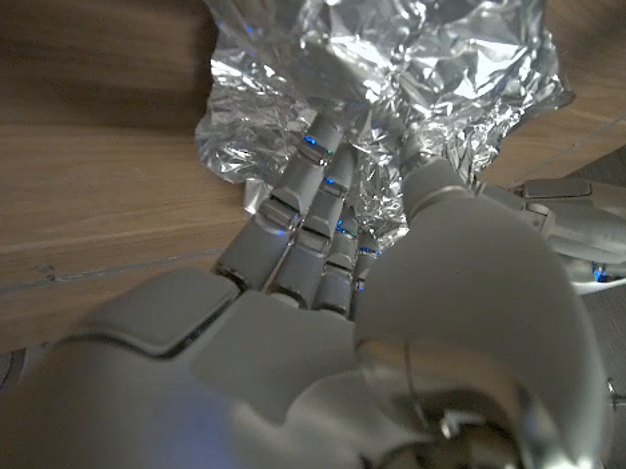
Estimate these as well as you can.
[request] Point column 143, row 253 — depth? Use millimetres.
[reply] 299
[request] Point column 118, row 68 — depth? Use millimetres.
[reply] 136
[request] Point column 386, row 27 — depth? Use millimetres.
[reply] 88
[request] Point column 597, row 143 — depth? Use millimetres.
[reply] 465
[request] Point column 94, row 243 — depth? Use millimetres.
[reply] 254
